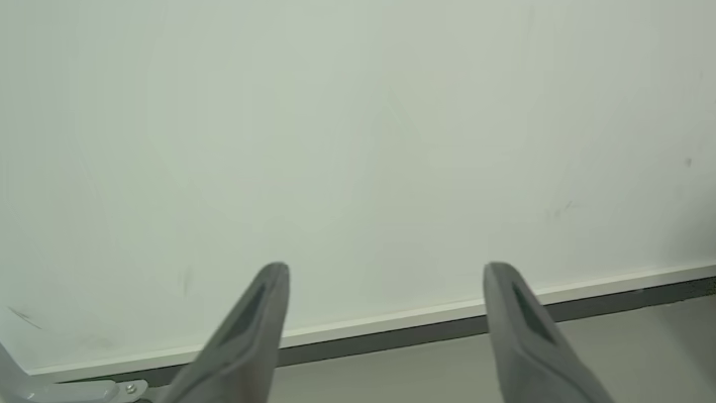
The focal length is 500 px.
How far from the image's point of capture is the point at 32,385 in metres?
0.721

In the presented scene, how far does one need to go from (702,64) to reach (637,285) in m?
0.335

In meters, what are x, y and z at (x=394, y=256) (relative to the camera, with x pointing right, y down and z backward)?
(0.058, 0.082, -0.732)

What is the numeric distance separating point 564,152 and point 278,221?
1.361ft

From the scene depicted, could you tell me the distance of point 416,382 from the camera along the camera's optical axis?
72.5 cm

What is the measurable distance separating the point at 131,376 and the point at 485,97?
697 mm

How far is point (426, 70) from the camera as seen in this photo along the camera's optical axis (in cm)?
63.7

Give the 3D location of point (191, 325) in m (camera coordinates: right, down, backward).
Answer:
(-0.263, 0.197, -0.771)

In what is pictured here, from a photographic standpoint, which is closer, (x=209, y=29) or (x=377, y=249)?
(x=209, y=29)

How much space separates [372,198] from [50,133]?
0.430 metres

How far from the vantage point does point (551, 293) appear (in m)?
0.749

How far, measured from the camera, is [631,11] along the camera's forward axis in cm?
61.1

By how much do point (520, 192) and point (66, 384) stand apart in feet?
2.442

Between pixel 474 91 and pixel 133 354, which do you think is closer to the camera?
pixel 474 91

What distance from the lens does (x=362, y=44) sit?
0.624 metres

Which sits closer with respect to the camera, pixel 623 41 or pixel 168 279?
pixel 623 41

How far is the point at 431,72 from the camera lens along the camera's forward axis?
63.6 centimetres

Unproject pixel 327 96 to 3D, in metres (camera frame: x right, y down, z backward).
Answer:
(-0.036, -0.133, -0.646)

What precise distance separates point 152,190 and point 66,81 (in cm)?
16.5

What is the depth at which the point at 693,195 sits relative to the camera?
0.704 meters

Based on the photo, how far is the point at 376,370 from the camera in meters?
0.763
